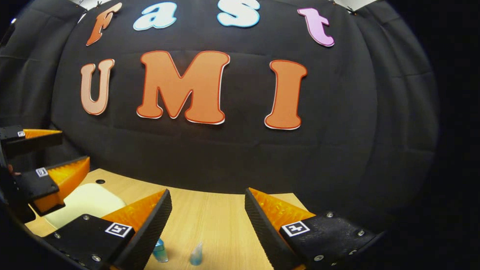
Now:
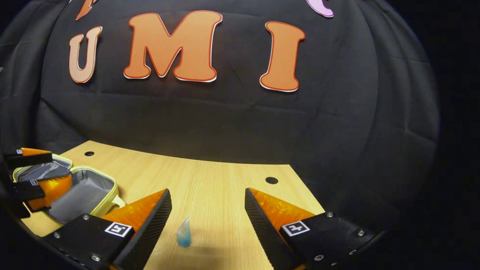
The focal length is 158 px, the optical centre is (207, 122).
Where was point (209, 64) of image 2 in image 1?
[218, 107]
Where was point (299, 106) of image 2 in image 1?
[302, 141]
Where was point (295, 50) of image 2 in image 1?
[298, 88]
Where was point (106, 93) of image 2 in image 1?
[119, 127]
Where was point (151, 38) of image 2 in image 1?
[163, 79]
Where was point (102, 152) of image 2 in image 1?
[113, 182]
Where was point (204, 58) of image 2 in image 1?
[213, 101]
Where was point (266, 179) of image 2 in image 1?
hidden
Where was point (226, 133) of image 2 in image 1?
[233, 169]
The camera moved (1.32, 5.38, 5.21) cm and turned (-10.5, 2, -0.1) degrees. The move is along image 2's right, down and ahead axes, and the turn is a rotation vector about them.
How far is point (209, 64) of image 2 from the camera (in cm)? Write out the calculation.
Same point in image 1: (218, 107)
Lens distortion: too large to triangulate
Estimated depth: about 51.0 cm
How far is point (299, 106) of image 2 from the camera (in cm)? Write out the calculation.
Same point in image 1: (302, 141)
Lens distortion: too large to triangulate
Estimated depth: about 54.5 cm
